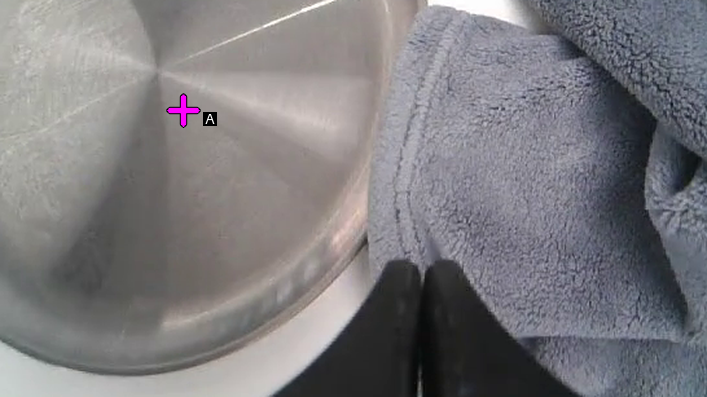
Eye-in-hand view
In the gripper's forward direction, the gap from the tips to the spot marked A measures 18 centimeters.
